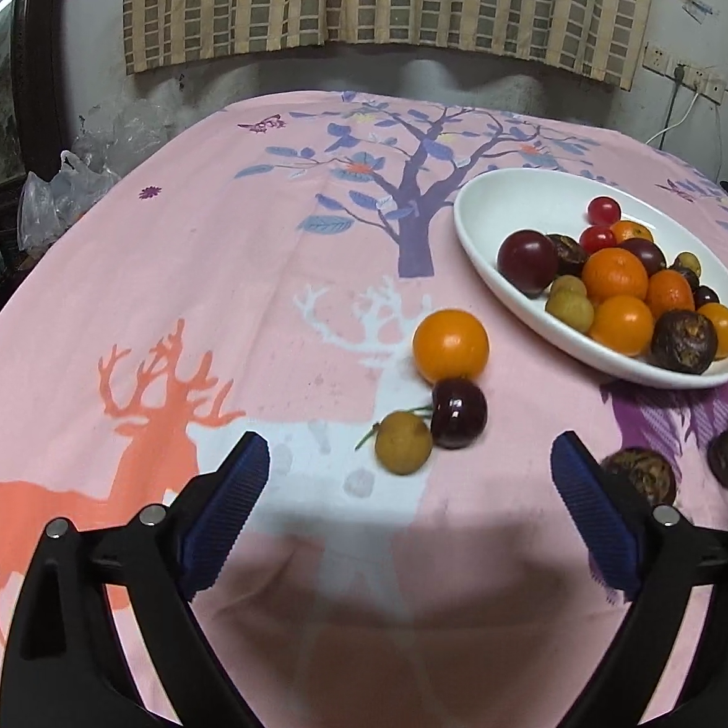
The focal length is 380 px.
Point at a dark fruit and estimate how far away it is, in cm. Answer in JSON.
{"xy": [525, 258], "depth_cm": 21.2}
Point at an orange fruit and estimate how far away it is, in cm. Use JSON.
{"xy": [622, 322], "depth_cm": 18.3}
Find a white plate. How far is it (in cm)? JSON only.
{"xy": [501, 202], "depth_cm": 30.0}
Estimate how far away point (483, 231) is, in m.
0.270
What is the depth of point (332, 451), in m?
0.161
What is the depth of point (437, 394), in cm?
16.0
